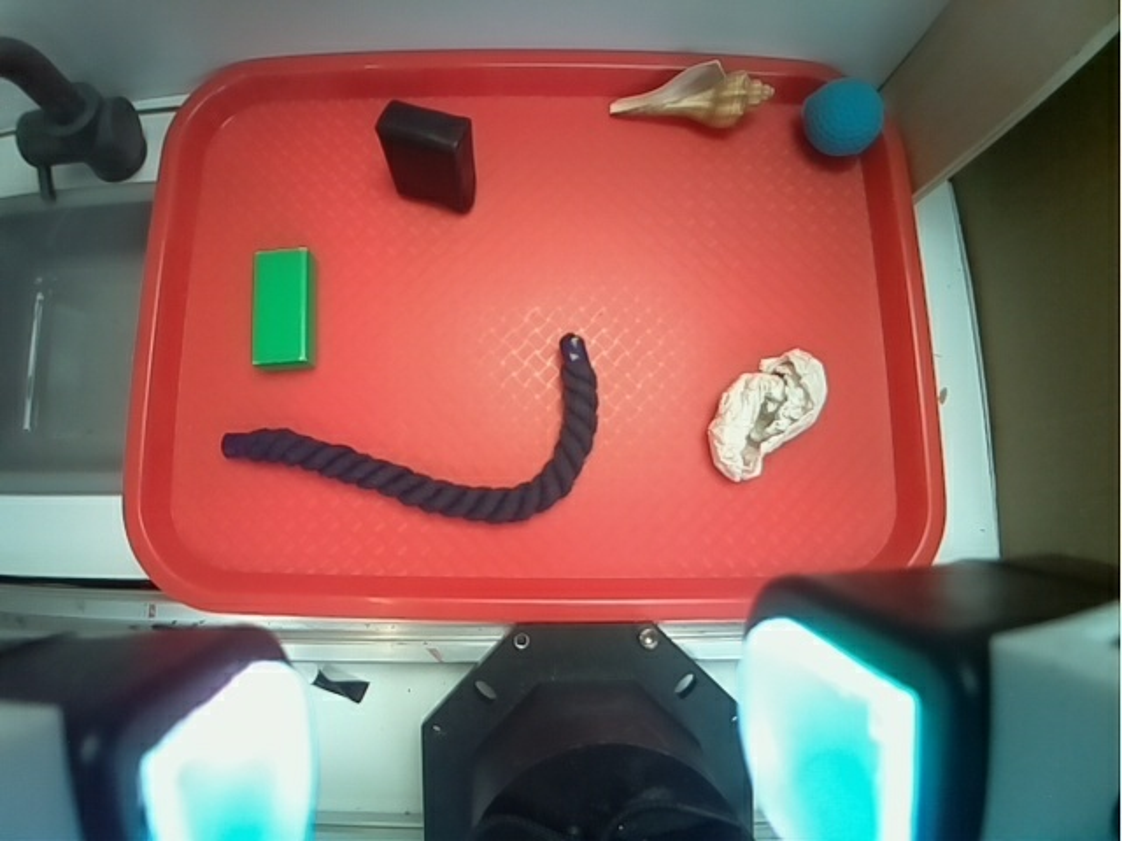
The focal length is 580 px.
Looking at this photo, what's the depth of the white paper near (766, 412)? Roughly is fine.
Approximately 28 centimetres
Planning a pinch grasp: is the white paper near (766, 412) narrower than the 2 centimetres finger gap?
No
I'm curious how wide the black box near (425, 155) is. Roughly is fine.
Approximately 5 centimetres
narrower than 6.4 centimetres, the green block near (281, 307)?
Yes
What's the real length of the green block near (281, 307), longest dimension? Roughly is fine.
Approximately 6 centimetres
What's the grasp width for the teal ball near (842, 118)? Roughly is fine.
Approximately 4 centimetres
